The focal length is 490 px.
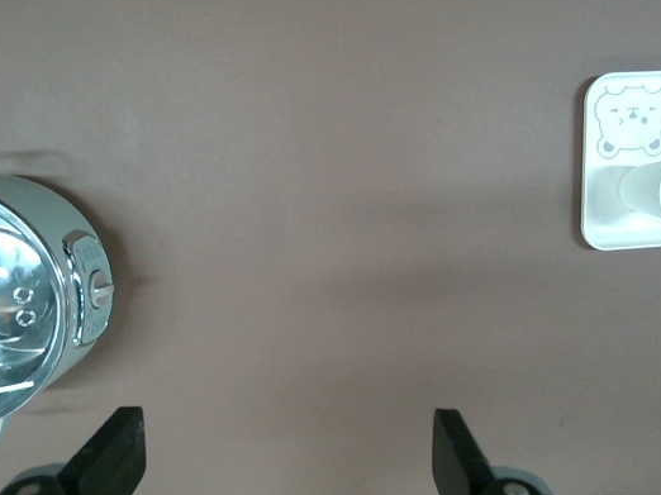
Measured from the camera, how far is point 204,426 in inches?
24.86

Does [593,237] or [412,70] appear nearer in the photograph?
[412,70]

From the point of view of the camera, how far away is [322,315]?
626 millimetres

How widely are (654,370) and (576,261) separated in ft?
0.655

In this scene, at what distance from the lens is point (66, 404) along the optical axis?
24.01 inches

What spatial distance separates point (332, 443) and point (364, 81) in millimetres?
467

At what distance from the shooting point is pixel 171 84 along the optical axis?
1.866ft

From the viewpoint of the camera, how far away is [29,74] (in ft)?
1.809

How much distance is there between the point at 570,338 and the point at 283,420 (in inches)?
15.77

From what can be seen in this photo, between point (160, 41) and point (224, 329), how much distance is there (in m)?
0.353

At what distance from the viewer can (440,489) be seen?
14.2cm

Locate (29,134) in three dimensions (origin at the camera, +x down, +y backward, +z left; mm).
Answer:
(-131, -560, 351)

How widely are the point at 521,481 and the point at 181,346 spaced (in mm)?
558

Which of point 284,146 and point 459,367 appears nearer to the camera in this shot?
point 284,146

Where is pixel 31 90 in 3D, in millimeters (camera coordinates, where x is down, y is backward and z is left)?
(-181, -554, 345)

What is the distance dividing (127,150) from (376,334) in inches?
15.05

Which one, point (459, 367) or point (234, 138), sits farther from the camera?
point (459, 367)

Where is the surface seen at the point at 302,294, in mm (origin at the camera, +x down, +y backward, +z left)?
(59, -619, 36)

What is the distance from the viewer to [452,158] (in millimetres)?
615

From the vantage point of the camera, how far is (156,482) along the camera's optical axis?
0.636 metres

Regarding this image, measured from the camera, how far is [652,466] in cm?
70.6
